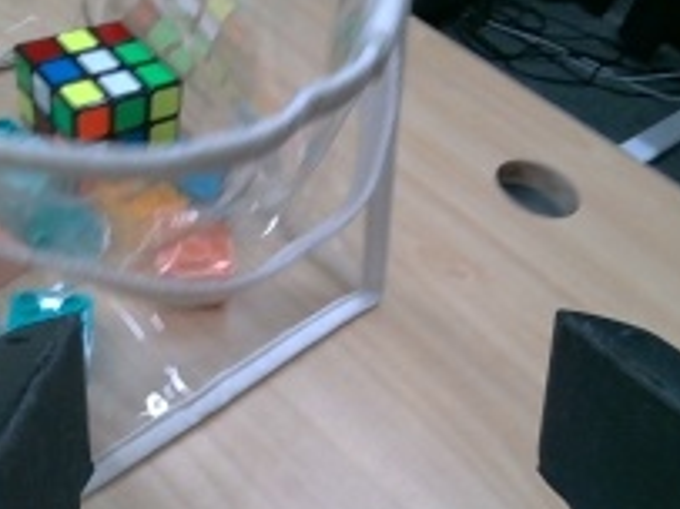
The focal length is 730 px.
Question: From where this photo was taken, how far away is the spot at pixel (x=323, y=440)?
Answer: about 285 mm

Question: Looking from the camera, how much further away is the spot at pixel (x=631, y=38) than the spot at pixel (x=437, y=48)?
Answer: about 1655 mm

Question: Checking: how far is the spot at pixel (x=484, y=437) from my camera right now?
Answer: about 307 mm

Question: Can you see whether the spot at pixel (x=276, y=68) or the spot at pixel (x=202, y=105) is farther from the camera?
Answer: the spot at pixel (x=276, y=68)

